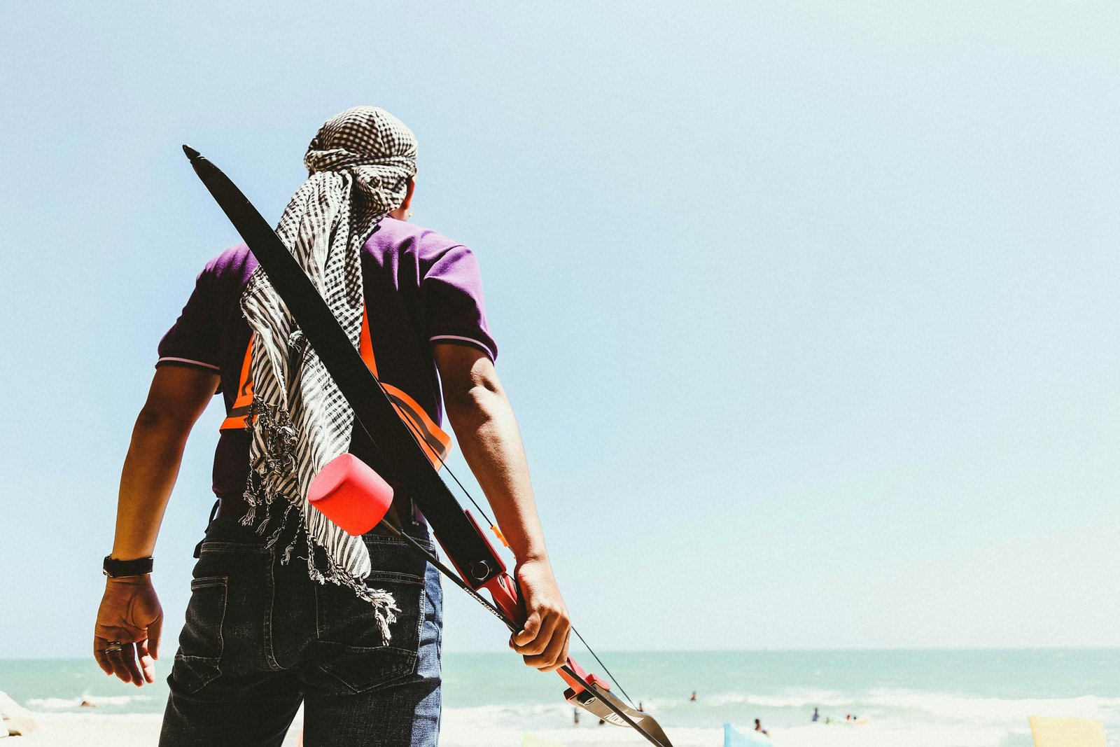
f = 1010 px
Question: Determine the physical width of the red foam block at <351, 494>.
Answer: 8 centimetres.

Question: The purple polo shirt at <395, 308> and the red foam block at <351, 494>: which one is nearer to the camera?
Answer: The red foam block.

